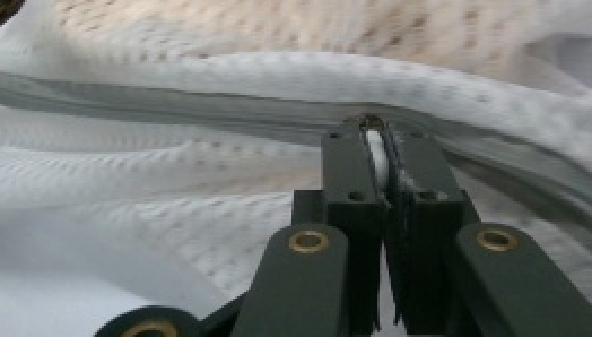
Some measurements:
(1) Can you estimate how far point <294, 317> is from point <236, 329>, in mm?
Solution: 7 millimetres
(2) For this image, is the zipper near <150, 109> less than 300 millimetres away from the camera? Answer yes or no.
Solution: yes
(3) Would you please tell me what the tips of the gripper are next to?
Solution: The gripper's tips are next to the long grey strip running across the white fabric.
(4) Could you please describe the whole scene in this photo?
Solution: A dark two-fingered gripper reaches in from the bottom of the view, with brass-coloured rings at its joints. Behind it lies white, mesh-like fabric with small holes, crossed by a long grey strip that looks like a zipper. Some tan colour shows through the fabric near the top.
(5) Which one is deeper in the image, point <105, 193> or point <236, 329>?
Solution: point <105, 193>
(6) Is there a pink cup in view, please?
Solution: No, there isn't.
